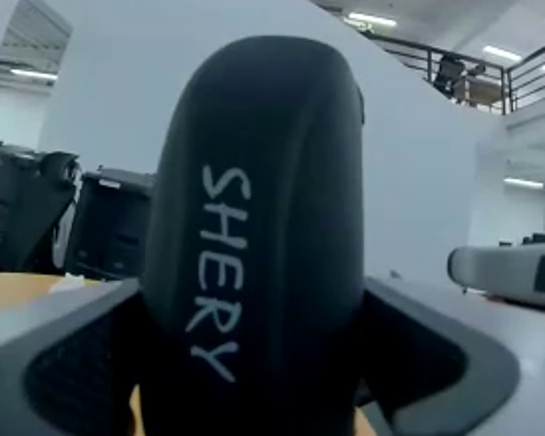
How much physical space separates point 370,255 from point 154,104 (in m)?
2.12

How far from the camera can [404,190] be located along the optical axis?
2.40 m

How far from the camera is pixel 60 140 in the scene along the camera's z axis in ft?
6.93

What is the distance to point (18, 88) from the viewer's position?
3858 mm

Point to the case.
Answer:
(253, 281)

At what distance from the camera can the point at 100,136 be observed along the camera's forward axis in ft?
7.04

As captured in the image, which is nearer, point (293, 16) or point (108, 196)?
point (108, 196)

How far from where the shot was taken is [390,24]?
6.34 m

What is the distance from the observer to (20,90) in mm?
3868

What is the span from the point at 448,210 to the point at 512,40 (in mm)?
7064

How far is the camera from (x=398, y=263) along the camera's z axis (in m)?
2.44

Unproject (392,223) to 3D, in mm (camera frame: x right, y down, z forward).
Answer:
(973, 74, 2407)

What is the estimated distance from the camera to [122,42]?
82.51 inches

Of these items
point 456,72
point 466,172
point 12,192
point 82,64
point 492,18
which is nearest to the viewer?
point 12,192

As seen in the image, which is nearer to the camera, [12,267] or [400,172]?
[12,267]

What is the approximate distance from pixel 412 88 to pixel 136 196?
7.805ft

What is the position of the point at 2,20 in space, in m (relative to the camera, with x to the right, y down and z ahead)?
(-1.943, -1.265, 1.345)

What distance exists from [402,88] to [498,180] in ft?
15.61
